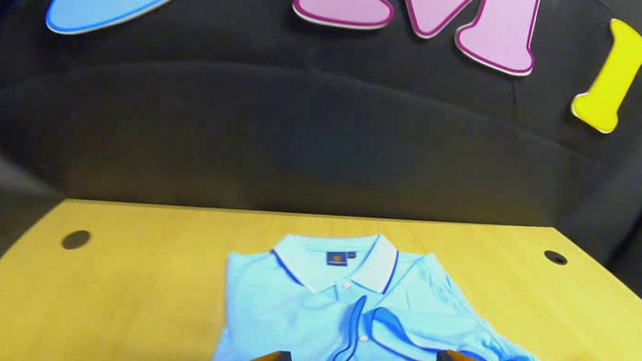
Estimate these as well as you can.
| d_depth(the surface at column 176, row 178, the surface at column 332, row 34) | 9.8cm |
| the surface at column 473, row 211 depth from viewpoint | 48.8cm |
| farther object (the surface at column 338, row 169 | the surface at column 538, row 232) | The surface at column 538, row 232 |
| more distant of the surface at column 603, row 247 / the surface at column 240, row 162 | The surface at column 603, row 247 |
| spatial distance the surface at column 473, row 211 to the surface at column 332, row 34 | 41.0cm |
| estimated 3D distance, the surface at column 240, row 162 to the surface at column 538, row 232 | 59.6cm |
